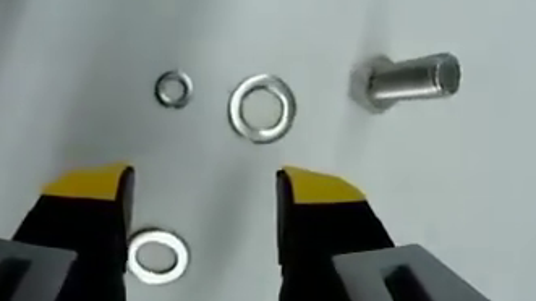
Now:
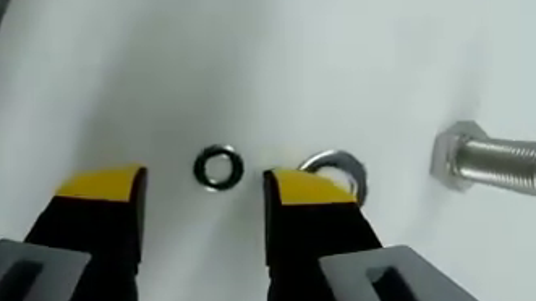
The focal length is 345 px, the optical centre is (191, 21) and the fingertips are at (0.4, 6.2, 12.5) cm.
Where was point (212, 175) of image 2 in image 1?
[167, 94]
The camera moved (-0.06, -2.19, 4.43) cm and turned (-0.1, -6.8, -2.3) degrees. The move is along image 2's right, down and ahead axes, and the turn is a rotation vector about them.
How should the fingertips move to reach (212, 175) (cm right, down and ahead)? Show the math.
Same point in image 1: (167, 94)
Lens distortion: too large to triangulate
Estimated depth ≈ 12.4 cm
Right of the camera ≈ 0.8 cm
Down from the camera ≈ 6.0 cm
Offset = (right, down, depth) - fingertips = (0.8, 6.0, 12.4) - (0.4, 6.2, 12.5) = (0.4, -0.2, -0.1) cm
If I closed now, would that point be between the fingertips? yes
